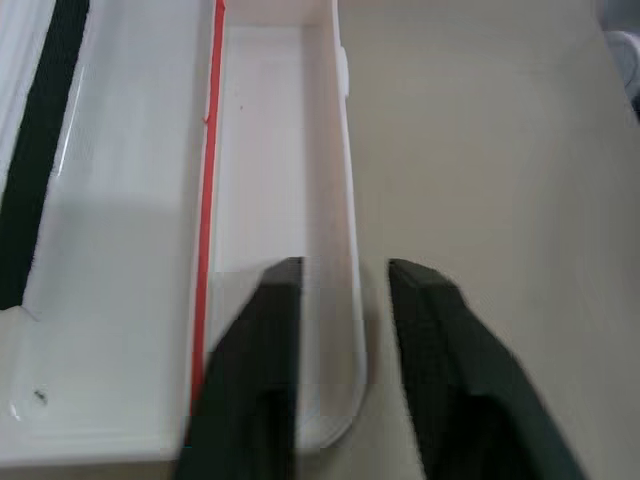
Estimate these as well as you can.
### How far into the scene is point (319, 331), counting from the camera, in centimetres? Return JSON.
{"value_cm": 9.4}

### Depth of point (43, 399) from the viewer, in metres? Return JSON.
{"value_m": 0.094}

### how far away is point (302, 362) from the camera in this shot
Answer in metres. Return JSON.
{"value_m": 0.091}

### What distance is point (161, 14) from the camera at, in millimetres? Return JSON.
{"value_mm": 136}

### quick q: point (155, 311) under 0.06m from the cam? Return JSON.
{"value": false}

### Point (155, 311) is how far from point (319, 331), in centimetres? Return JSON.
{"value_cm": 4.3}

